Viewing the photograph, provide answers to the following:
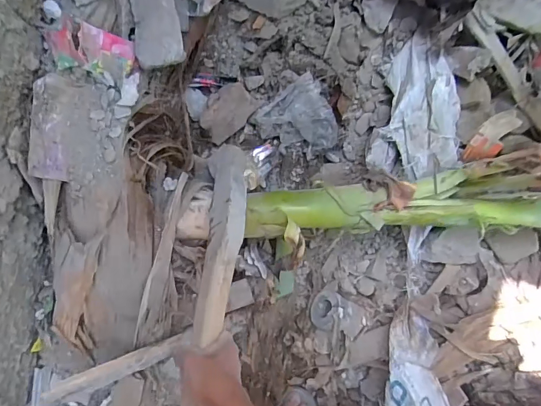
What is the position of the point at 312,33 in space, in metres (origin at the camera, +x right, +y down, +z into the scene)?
(0.077, -0.314, 0.733)

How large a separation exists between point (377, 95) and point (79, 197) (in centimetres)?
55.3

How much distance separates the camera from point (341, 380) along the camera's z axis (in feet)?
3.118

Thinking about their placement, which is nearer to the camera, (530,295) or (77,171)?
(77,171)

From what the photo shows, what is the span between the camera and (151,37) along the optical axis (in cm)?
58.9

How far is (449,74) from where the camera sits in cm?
67.9

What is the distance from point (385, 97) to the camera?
0.743 meters

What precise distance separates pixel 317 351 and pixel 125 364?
412mm

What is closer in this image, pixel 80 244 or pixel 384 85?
pixel 80 244

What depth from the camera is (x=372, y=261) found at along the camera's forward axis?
0.871 meters

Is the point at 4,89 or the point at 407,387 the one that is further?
the point at 407,387

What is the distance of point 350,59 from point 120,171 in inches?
18.70

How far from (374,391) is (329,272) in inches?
11.97

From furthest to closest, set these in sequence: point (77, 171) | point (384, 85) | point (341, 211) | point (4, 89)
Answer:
point (384, 85) > point (341, 211) > point (77, 171) > point (4, 89)

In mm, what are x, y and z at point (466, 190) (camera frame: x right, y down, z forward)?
(336, -22, 689)

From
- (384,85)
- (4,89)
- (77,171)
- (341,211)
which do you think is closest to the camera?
(4,89)

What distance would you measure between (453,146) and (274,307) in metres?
0.492

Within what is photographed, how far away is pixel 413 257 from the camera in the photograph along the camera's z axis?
80.5 cm

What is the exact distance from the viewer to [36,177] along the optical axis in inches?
20.82

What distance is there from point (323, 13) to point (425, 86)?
22.3 centimetres

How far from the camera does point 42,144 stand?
0.535 meters

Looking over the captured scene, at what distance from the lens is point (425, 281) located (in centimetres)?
86.4

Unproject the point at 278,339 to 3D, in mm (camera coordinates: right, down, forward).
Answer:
(18, 311, 901)
